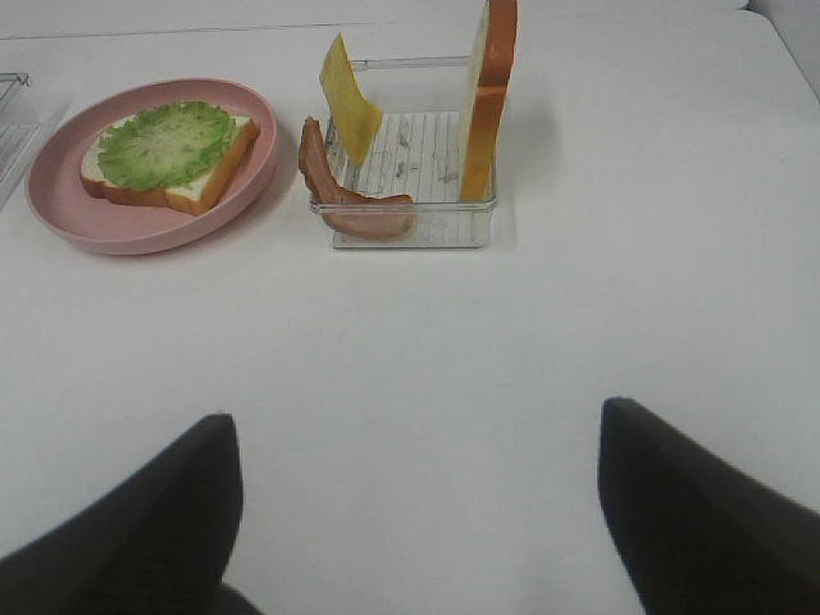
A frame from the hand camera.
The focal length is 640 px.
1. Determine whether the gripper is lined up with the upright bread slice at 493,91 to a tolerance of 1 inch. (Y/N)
N.
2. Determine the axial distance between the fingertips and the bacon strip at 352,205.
13.2 inches.
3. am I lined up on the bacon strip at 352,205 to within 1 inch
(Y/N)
N.
